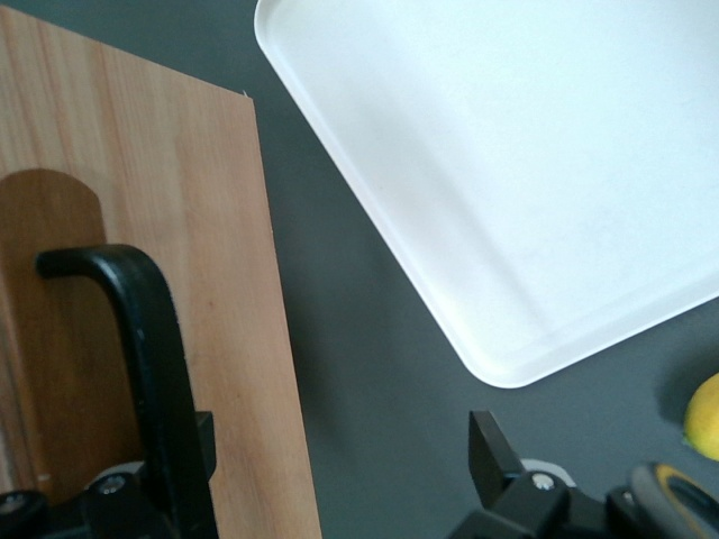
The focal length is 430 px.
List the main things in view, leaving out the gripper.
white tray, wooden board, yellow fruit, black-and-yellow loop
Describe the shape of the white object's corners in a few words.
rounded
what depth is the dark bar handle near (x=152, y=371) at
The z-distance from the camera to the dark bar handle near (x=152, y=371) is 10.6 centimetres.
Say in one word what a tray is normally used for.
carrying
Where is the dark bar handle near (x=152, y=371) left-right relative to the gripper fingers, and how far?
Compared with the fingertips, the dark bar handle near (x=152, y=371) sits off to the side by 4.3 centimetres to the left.
